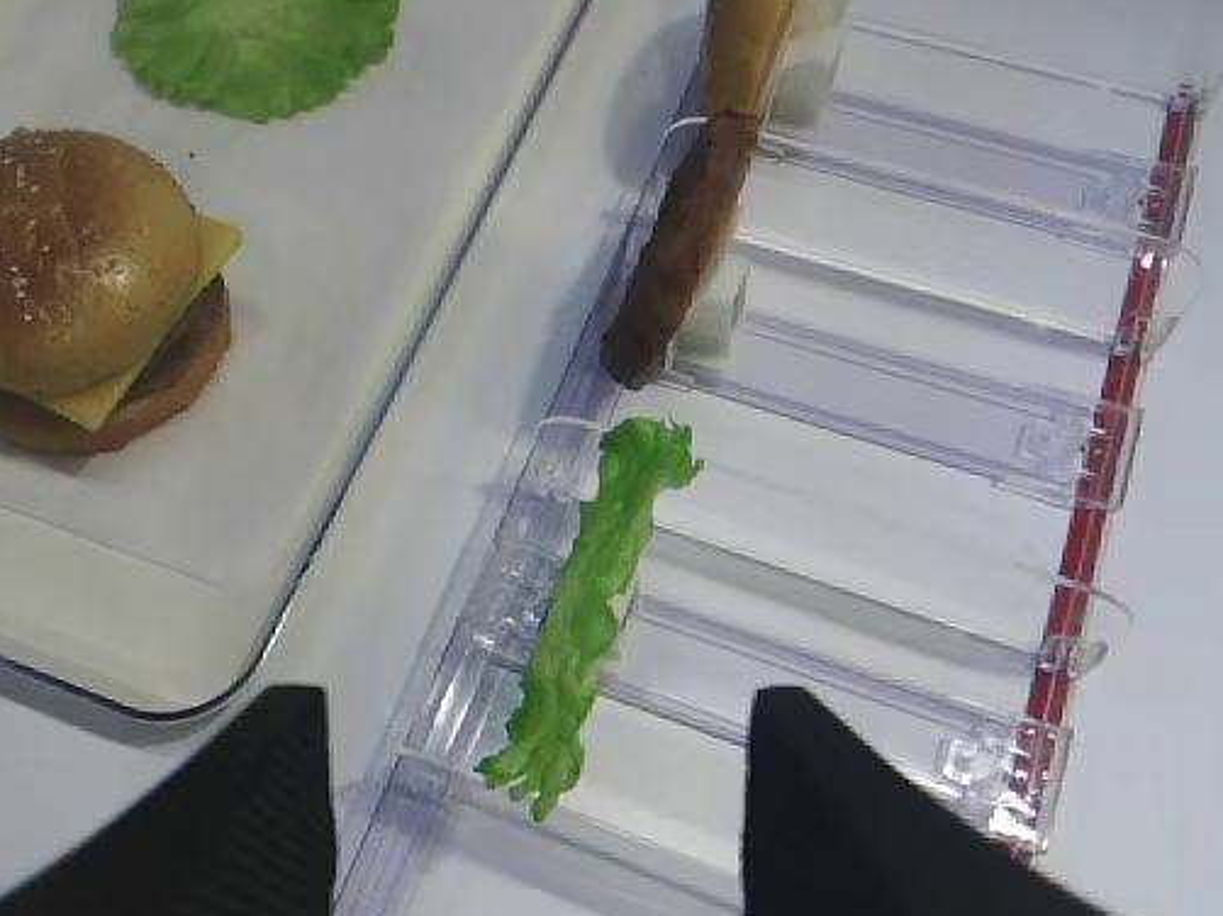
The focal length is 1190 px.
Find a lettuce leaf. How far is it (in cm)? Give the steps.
Pixel: (595, 593)
Opposite edges: (515, 798), (665, 420)
Apparent span = sqrt((665 - 515)^2 + (798 - 420)^2) = 407 px
True span ≈ 10.3 cm
Distance from the camera = focal length * true span / apparent span = 1190 * 10.3 / 407 = 30.1 cm
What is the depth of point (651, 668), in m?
0.371
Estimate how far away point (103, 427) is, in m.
0.392
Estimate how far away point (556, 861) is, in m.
0.348
